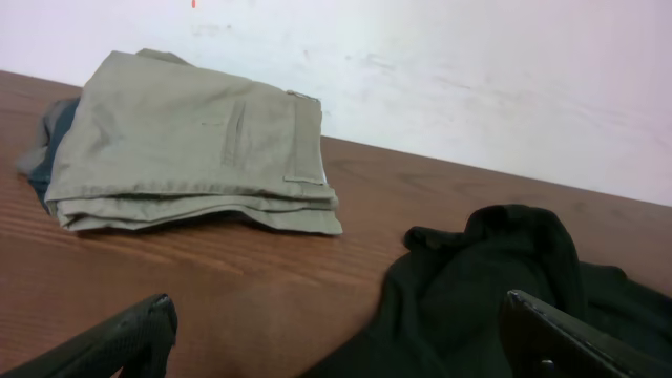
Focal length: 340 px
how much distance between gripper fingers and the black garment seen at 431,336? The black garment seen at 431,336 is 24.0 centimeters away.
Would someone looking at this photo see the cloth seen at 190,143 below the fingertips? No.
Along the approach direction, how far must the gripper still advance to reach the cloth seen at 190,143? Approximately 26.7 centimeters.
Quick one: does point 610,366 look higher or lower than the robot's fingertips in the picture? Point 610,366 is lower in the picture.
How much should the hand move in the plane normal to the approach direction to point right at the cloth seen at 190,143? It's 15.4 centimeters to the left and 4.0 centimeters down in the gripper's frame.
